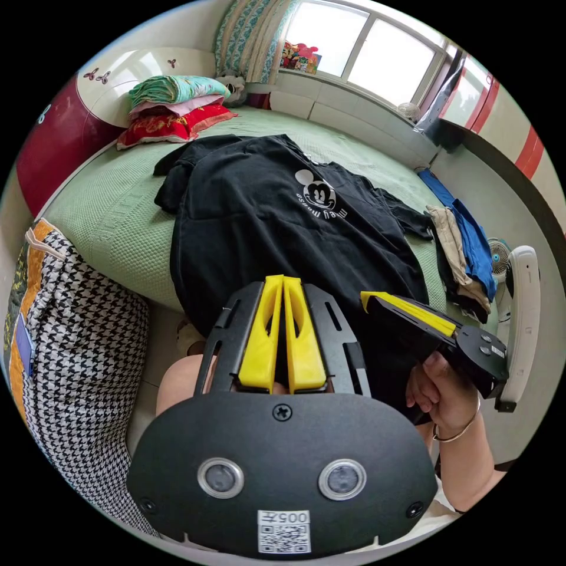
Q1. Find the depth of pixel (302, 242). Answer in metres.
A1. 0.316 m

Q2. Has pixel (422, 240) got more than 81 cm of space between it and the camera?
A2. nope

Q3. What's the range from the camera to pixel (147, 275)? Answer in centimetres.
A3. 25.8 cm

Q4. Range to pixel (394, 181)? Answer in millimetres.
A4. 706 mm

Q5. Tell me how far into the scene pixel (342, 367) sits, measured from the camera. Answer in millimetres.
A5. 68 mm

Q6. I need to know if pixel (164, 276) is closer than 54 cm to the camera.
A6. yep

